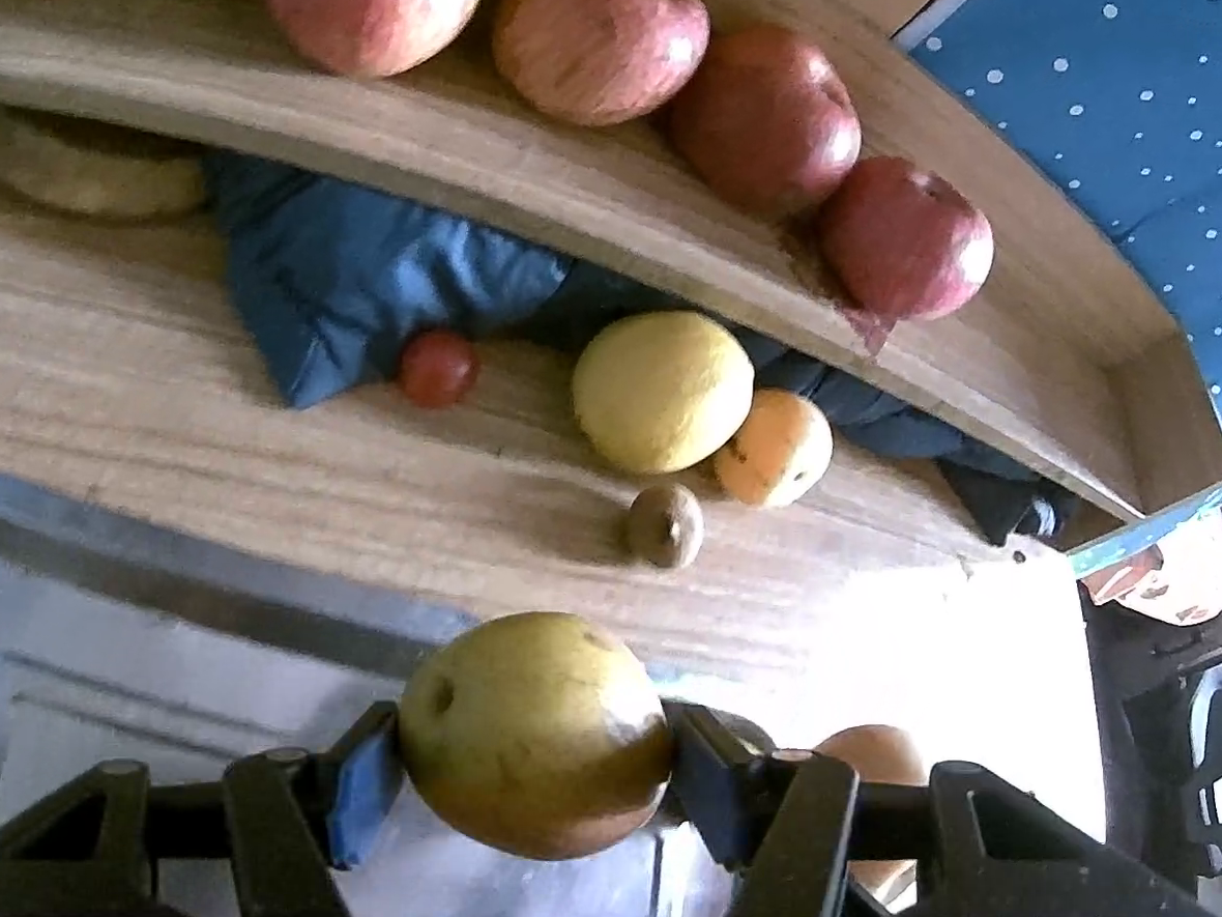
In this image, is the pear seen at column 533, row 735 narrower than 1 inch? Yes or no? No.
